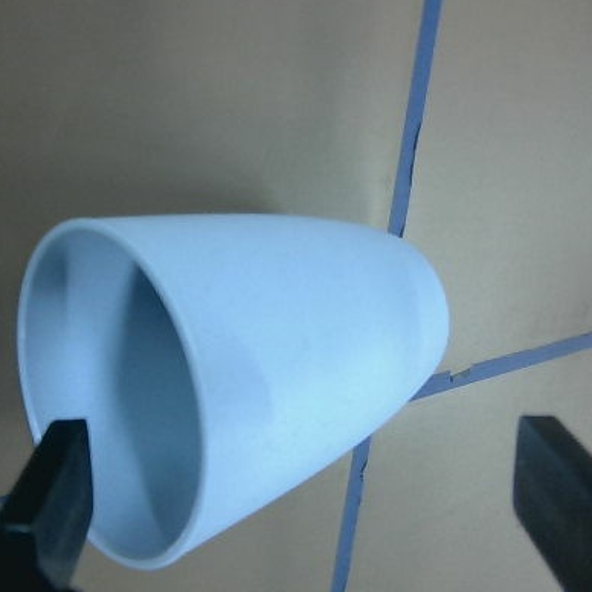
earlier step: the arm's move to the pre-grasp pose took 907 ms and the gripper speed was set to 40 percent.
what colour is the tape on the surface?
the tape is blue.
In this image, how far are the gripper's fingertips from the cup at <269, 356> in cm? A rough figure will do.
approx. 2 centimetres
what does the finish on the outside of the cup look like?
smooth and plain
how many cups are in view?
there is one cup.
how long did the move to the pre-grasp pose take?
the move to the pre-grasp pose took 907 ms.
